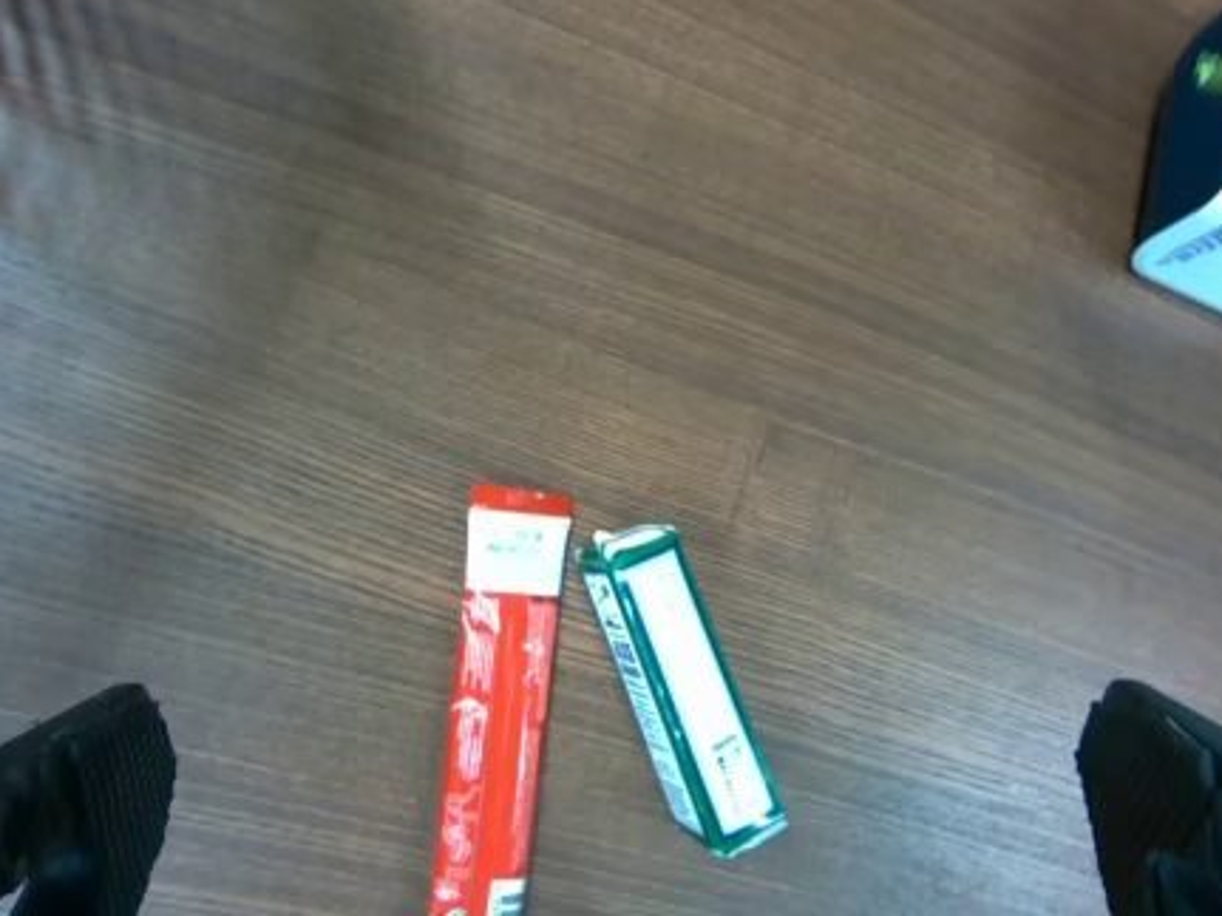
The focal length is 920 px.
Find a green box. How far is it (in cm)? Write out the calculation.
Location: (707, 755)
Edge pixels: (620, 533), (744, 850)
Size in the image = sqrt((744 - 620)^2 + (850 - 533)^2) = 340 px
Actual size ≈ 9.9 cm
Depth = focal length * actual size / size in the image = 920 * 9.9 / 340 = 26.8 cm
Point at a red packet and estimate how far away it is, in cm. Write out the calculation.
Location: (520, 520)
Edge pixels: (453, 699), (546, 708)
Size in the image = sqrt((546 - 453)^2 + (708 - 699)^2) = 93 px
Actual size ≈ 2.8 cm
Depth = focal length * actual size / size in the image = 920 * 2.8 / 93 = 27.7 cm
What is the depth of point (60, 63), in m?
0.28
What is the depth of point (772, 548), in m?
0.32
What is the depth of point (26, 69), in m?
0.28
